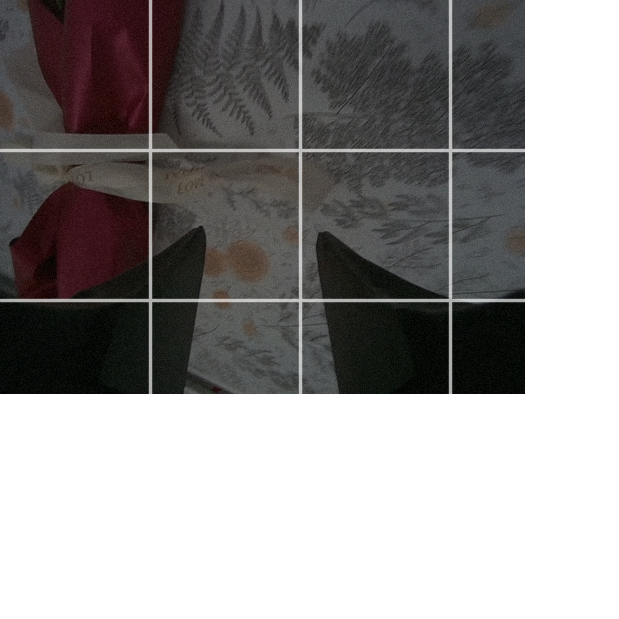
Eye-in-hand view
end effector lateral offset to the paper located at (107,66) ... 11 cm to the left
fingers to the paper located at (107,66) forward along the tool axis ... 13 cm
